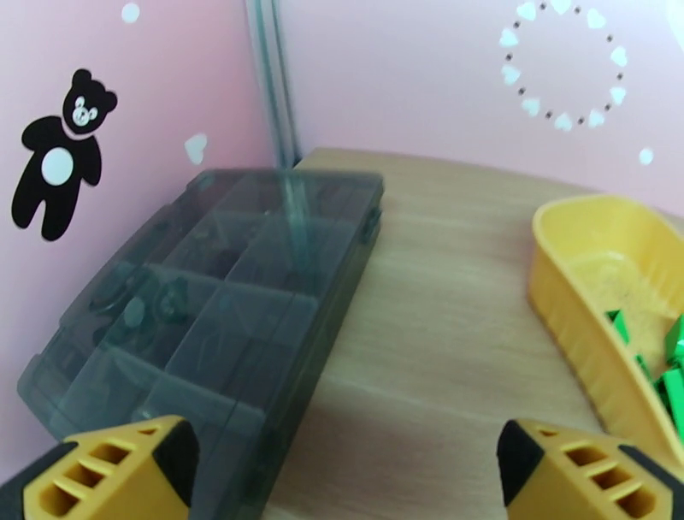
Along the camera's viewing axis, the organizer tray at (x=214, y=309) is 0.21 m out.
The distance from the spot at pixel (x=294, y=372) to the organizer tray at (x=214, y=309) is 0.07 m.
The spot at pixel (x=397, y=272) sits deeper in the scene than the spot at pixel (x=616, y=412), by 0.14 m.
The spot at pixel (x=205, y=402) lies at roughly 0.16 m from the camera.
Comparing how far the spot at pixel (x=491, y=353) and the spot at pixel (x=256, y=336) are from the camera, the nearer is the spot at pixel (x=256, y=336).
